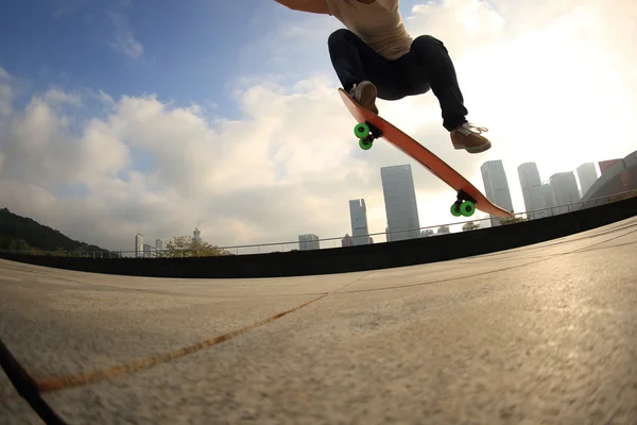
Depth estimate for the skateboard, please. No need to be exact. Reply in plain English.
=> About 5 feet.
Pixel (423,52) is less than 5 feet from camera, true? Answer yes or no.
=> yes
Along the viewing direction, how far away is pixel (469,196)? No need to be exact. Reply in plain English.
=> Pixel (469,196) sits about 5 feet away.
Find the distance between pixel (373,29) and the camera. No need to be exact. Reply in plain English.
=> Pixel (373,29) sits about 4 feet away.
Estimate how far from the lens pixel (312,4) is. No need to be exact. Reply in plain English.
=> Depth: 4 feet.
